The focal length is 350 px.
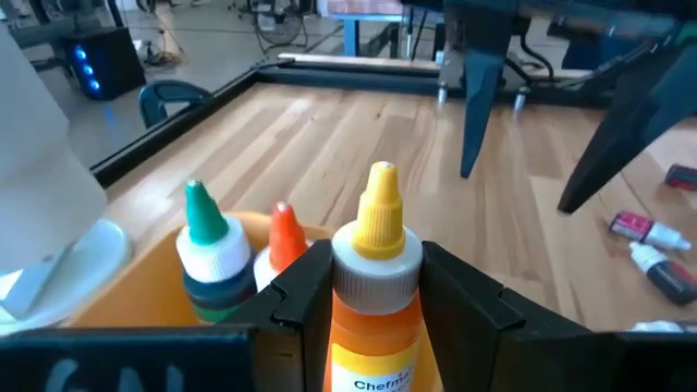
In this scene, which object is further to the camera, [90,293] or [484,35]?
[90,293]

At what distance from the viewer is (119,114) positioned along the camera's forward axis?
258.5 cm

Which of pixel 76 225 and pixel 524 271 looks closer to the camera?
pixel 76 225

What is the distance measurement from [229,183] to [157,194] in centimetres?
6.9

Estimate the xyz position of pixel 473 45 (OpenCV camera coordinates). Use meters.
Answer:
(0.053, -0.066, 0.151)

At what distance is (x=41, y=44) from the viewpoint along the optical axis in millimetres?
2676

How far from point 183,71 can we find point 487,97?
348.3 cm

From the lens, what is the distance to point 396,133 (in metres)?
0.44

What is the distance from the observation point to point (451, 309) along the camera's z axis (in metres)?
0.08

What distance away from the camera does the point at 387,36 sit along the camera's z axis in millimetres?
2199

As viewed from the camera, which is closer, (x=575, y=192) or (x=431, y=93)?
(x=575, y=192)

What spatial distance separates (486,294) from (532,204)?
0.926ft

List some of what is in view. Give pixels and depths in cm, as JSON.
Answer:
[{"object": "green-capped food coloring bottle", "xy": [207, 249], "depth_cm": 14.2}, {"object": "yellow cap", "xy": [379, 218], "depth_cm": 9.1}]

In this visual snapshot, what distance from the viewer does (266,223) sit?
185mm

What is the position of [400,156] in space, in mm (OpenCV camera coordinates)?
(55, -47, 392)

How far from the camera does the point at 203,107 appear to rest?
486mm

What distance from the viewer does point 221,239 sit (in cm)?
14.5

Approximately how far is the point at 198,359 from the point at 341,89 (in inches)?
22.28
